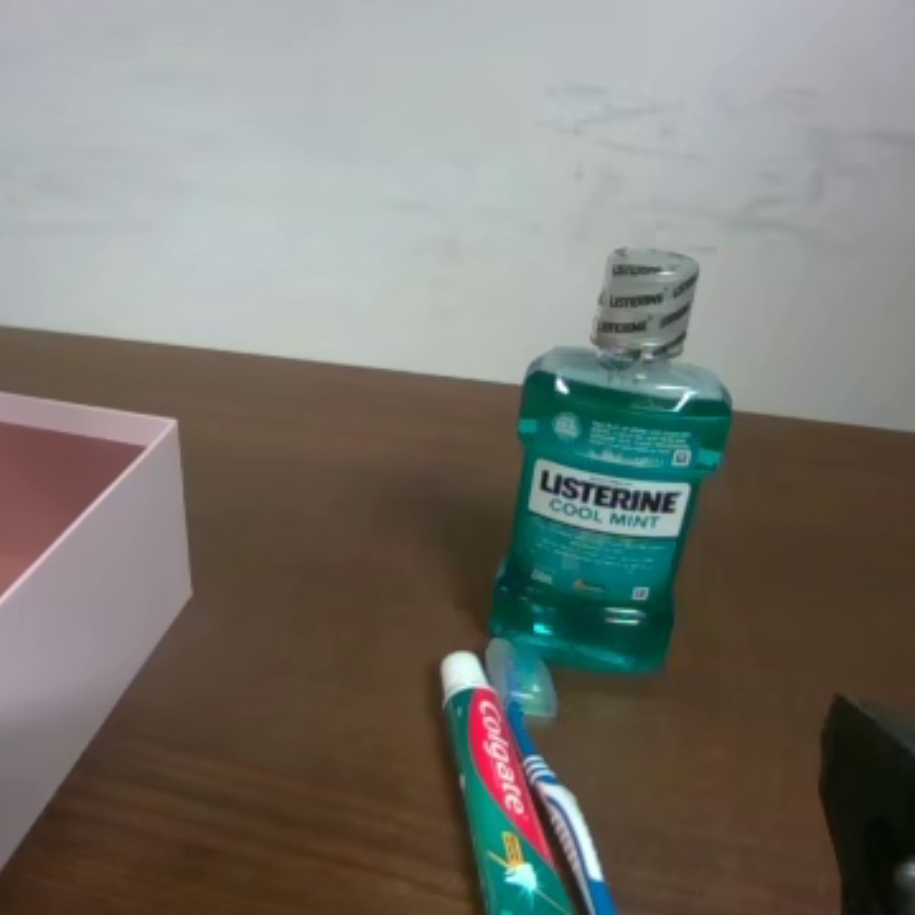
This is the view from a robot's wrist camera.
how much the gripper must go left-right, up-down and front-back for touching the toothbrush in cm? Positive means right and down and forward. [6.4, 15.1, 13.5]
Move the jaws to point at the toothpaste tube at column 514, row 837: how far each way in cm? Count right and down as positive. [4.7, 14.9]
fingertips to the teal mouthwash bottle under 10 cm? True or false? False.
